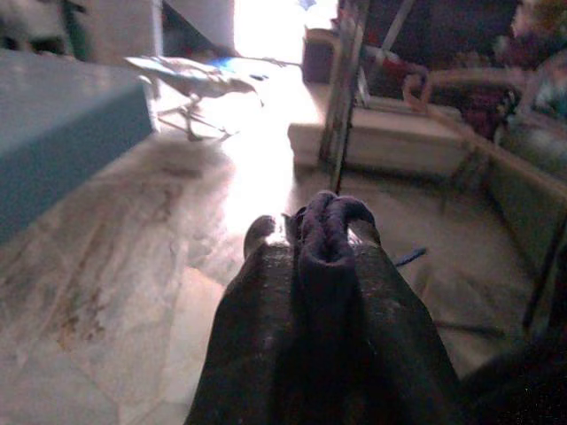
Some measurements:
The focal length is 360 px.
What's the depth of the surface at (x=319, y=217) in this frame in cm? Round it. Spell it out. Eight centimetres.
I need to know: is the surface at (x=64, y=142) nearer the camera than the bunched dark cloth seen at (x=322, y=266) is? No.
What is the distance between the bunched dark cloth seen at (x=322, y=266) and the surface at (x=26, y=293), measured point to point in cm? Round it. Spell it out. One hundred five centimetres.
